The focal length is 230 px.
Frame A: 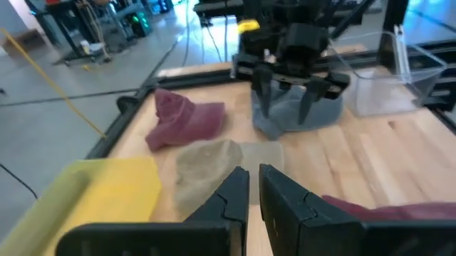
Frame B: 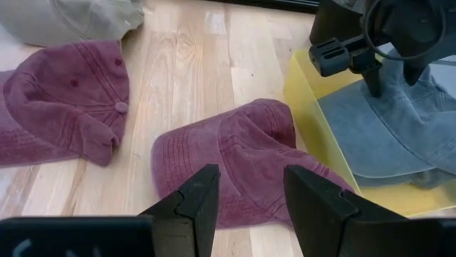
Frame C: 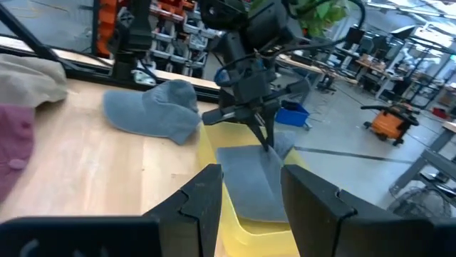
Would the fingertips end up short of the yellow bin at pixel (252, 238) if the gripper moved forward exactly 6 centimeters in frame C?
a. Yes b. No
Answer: a
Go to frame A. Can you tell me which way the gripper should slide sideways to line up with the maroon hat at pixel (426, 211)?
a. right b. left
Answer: a
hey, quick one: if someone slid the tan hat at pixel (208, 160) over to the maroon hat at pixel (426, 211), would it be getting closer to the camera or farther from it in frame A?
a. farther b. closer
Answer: b
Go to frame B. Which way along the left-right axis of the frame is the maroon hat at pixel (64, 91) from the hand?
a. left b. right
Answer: a
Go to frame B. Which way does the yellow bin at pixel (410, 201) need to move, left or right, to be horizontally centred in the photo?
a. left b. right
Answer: a
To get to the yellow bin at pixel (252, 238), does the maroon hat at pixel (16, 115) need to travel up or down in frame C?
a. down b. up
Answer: a
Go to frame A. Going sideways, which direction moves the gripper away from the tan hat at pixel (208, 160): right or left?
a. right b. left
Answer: a
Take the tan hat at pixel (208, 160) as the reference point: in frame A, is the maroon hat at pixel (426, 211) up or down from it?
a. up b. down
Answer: b
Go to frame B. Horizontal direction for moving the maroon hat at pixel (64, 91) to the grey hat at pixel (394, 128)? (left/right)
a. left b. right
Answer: b
